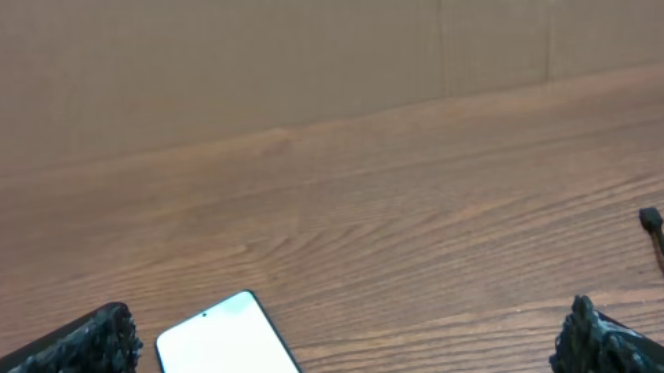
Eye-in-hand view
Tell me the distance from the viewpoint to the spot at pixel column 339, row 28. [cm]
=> 55.8
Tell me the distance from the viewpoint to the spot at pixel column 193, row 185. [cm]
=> 52.5
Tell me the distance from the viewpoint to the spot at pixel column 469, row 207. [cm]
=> 39.8
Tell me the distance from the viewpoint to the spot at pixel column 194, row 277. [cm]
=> 38.7
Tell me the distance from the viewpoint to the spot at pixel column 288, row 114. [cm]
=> 61.2
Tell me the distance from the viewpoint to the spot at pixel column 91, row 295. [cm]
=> 39.1
